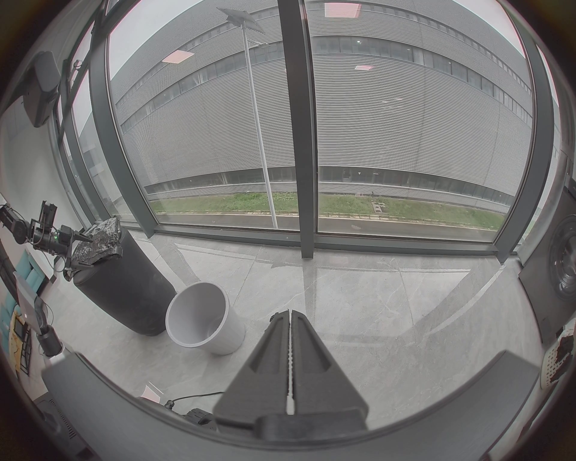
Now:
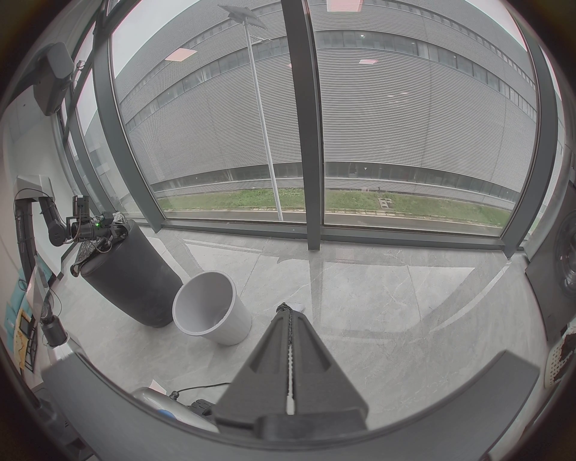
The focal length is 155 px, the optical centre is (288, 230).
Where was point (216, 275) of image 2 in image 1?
[208, 286]
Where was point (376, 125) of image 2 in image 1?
[370, 134]
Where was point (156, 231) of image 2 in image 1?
[148, 236]
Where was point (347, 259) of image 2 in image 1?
[341, 266]
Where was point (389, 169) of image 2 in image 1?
[383, 177]
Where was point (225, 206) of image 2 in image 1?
[218, 212]
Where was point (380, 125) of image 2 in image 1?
[375, 133]
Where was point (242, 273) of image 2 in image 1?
[236, 281]
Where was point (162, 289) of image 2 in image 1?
[155, 298]
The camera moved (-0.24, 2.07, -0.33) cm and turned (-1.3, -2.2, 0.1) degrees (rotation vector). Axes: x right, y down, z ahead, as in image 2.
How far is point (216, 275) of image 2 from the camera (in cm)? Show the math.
Match in image 1: (208, 286)
Lens distortion: too large to triangulate
Depth ≈ 51.3 cm
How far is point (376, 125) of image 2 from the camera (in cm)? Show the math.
Match in image 1: (370, 134)
Lens distortion: too large to triangulate
Depth ≈ 51.2 cm
